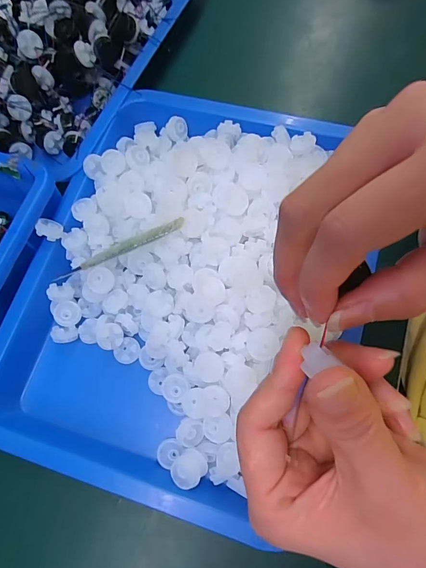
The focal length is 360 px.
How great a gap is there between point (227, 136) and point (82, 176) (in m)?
0.129

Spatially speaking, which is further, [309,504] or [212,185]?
[212,185]

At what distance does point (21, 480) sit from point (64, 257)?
0.183 metres

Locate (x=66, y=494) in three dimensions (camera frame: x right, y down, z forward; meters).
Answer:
(-0.114, 0.164, 0.257)

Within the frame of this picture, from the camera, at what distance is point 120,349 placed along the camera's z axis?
277mm

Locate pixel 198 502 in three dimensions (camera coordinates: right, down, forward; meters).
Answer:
(-0.010, 0.143, 0.219)

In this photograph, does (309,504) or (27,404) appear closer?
(309,504)

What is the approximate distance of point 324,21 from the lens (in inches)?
16.19

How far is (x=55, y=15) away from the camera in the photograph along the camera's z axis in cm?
34.8

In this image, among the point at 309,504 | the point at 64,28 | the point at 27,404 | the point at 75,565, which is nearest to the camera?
the point at 309,504

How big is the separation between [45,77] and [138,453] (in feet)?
1.148

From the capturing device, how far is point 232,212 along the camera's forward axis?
275 millimetres

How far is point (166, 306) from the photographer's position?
26.6 centimetres

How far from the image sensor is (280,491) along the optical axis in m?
0.129

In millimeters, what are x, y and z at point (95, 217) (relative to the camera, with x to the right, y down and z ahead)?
(-98, -52, 294)

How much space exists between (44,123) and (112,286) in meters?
0.187

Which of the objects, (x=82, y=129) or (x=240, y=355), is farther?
(x=82, y=129)

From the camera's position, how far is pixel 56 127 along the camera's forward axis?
354mm

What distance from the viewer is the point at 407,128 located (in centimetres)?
10.9

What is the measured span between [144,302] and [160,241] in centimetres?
4.8

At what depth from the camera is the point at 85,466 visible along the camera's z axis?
8.95 inches

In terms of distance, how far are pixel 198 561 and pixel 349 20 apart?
0.531m

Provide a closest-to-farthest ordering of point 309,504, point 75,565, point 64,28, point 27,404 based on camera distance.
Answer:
point 309,504 < point 75,565 < point 27,404 < point 64,28
